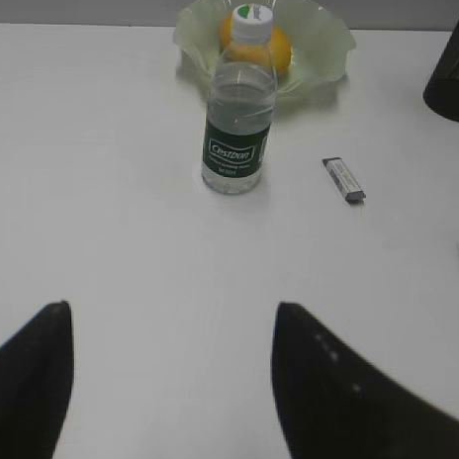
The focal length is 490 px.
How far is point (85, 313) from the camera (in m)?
0.39
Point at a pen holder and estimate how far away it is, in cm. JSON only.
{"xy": [451, 88], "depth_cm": 53.9}
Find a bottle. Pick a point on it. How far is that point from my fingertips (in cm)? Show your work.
Where the fingertips would meet: pixel (171, 351), depth ≈ 12.0 cm
Bottle: pixel (240, 108), depth ≈ 40.5 cm
Forward = object depth - fingertip depth = 40.5 - 12.0 = 28.5 cm
Right of the fingertips ≈ 6.4 cm
Down from the fingertips ≈ -11.8 cm
Distance = √(forward² + right² + down²) = √(28.5² + 6.4² + (-11.8)²) = 31.5 cm
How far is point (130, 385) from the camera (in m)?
0.35
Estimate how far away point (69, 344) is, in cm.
11.6
